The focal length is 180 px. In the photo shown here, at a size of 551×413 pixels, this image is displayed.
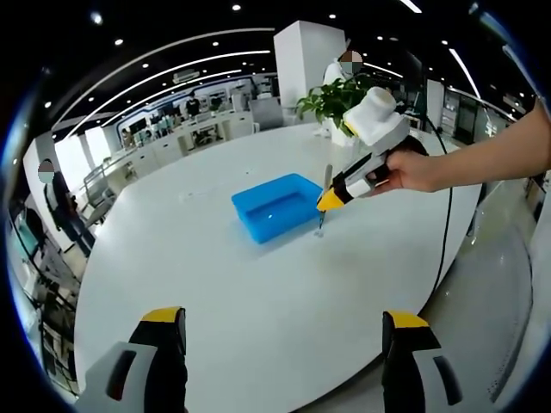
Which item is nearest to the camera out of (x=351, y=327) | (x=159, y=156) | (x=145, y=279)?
(x=351, y=327)

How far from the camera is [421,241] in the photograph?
300 mm

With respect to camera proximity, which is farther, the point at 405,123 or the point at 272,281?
the point at 272,281

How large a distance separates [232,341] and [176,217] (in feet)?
1.251

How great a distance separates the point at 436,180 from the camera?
180mm

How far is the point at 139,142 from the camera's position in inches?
112.97

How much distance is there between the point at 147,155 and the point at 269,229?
2451 mm

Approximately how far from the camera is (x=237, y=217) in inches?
16.47

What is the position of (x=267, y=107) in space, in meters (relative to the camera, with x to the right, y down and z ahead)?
(-0.239, -1.498, 2.010)

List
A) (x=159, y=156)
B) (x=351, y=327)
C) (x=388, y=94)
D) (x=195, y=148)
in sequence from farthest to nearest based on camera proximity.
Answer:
(x=195, y=148) → (x=159, y=156) → (x=351, y=327) → (x=388, y=94)

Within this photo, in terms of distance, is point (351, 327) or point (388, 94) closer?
point (388, 94)

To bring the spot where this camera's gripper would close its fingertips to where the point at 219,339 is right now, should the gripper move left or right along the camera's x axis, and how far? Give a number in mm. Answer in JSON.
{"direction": "left", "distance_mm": 99}

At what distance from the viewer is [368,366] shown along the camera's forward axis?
0.161 meters

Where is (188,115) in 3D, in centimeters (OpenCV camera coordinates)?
(-240.0, -263.3, 343.9)

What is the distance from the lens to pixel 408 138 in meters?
0.199

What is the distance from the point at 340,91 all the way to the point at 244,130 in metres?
1.972

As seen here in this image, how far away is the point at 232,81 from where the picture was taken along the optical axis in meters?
3.601

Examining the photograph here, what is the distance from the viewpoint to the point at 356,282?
263mm

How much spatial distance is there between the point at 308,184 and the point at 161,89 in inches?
206.52

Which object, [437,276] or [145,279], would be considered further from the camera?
[145,279]

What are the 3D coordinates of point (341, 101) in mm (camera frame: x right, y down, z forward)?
(206, -452, 544)

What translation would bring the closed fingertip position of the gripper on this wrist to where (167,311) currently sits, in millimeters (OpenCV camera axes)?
(-72, -7, -35)

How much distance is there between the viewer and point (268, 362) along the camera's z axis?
0.607 ft

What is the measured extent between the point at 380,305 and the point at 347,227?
17.4 centimetres

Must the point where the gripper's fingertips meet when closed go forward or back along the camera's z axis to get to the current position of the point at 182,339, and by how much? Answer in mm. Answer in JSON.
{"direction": "back", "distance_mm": 45}

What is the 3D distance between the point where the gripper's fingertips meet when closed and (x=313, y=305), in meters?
0.147

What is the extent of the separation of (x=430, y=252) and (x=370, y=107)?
0.291 metres
